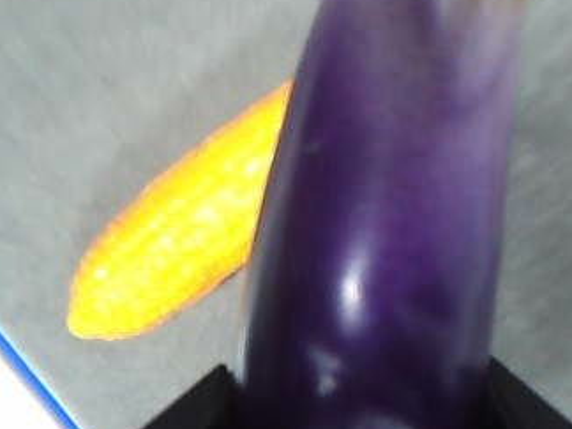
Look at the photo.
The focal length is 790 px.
depth reading for the spot at pixel (221, 36) = 32cm
depth to the eggplant at pixel (392, 304) = 9cm
distance camera to the spot at pixel (352, 413) = 9cm
the spot at pixel (444, 249) z-depth = 9cm
nearer the camera, the spot at pixel (355, 290) or the spot at pixel (29, 209) = The spot at pixel (355, 290)
the spot at pixel (233, 76) distance from viewpoint = 32cm
